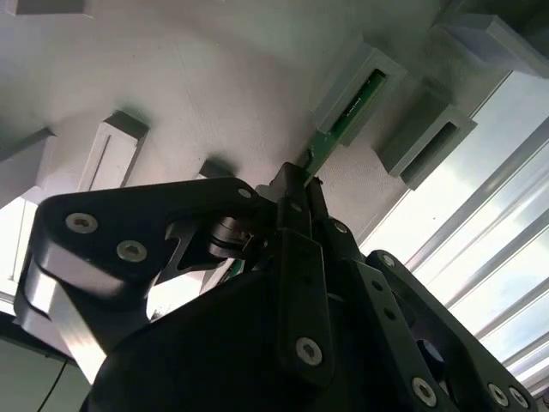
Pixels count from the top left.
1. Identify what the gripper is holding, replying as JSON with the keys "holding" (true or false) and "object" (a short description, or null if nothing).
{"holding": true, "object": "thin green circuit board"}
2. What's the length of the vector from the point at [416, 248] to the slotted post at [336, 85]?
The distance is about 11.3 centimeters.
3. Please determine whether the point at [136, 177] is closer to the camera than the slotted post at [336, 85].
no
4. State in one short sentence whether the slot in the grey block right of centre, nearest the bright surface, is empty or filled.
The slot is empty.
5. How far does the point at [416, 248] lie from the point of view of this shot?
It's roughly 19.7 centimeters from the lens.
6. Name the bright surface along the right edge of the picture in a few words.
ribbed metallic surface
